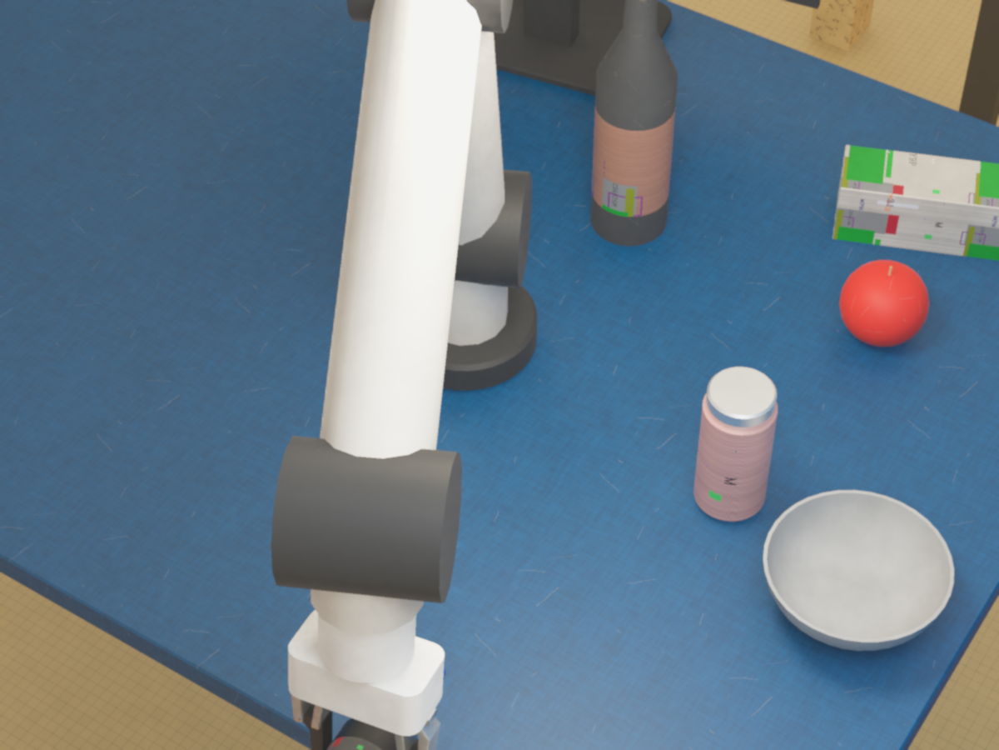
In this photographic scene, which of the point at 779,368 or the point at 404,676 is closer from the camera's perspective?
the point at 404,676

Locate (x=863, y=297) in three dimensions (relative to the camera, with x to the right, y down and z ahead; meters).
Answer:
(0.336, -0.071, 1.928)

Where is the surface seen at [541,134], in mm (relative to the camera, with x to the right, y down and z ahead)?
(44, -250, 2178)

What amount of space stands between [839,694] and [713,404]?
0.849 ft

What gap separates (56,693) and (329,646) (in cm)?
142.8

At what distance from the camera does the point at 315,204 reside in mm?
2108

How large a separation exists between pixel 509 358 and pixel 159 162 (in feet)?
1.545

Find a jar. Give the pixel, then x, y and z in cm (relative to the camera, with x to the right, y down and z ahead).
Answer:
(735, 443), at (19.8, 5.8, 175.0)

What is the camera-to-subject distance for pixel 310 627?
1.506m

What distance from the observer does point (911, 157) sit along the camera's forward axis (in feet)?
6.725

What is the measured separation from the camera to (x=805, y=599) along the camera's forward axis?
5.812ft

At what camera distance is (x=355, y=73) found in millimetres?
2245

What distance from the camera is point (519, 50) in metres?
2.255

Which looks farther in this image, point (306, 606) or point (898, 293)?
point (898, 293)

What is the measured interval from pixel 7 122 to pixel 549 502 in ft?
2.491

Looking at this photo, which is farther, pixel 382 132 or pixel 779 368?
pixel 779 368

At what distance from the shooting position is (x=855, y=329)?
6.382ft

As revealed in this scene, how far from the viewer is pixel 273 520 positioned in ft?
4.494
